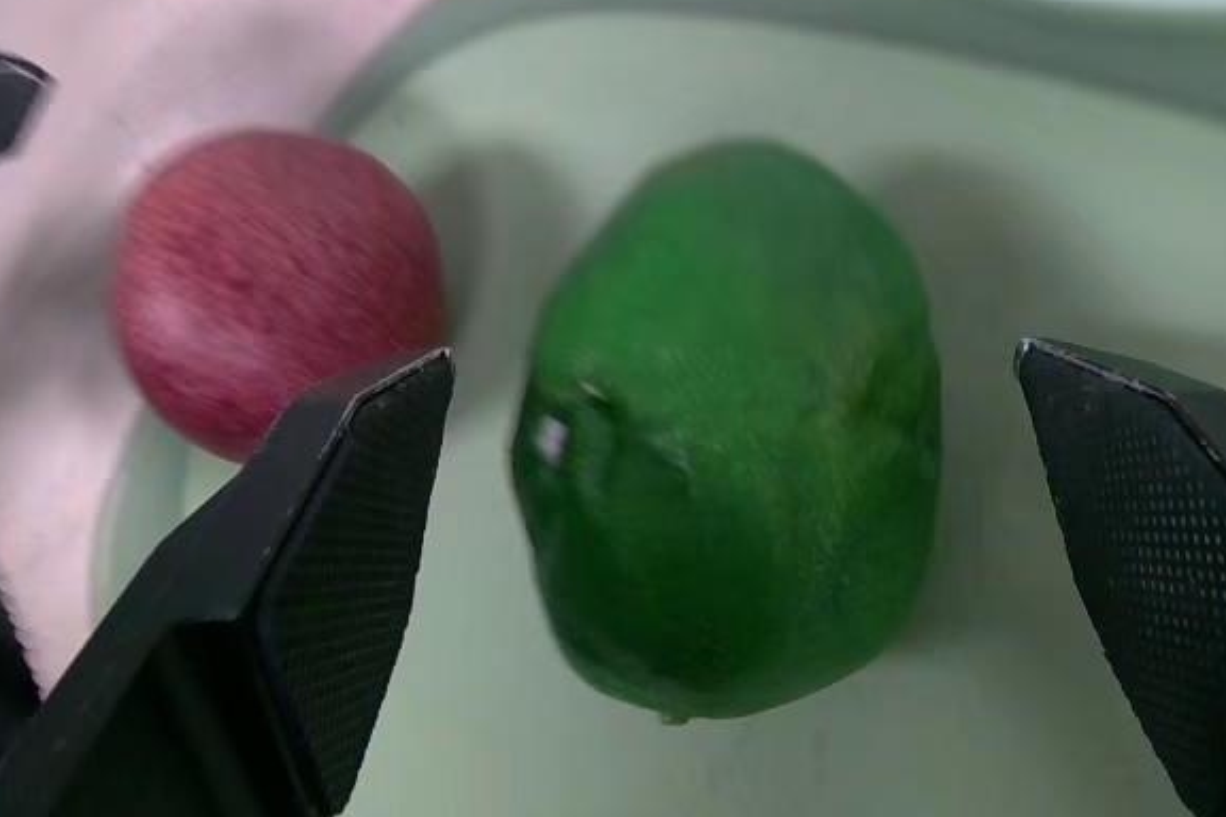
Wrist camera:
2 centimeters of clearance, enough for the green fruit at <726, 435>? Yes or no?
No.

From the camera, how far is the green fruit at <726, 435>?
It's about 3.4 inches away.

